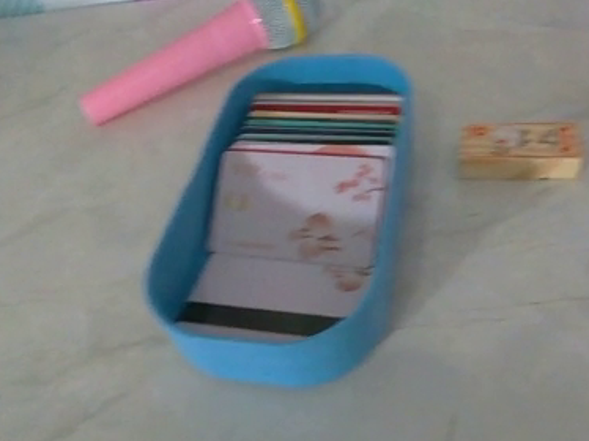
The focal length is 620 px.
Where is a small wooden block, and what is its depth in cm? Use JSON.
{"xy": [498, 150], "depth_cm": 32.4}
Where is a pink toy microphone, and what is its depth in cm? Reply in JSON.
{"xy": [277, 14], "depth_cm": 41.2}
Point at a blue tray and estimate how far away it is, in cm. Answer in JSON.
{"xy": [323, 358], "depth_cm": 24.6}
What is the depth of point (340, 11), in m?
0.465
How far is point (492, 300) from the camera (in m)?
0.283
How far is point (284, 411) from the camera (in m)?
0.263
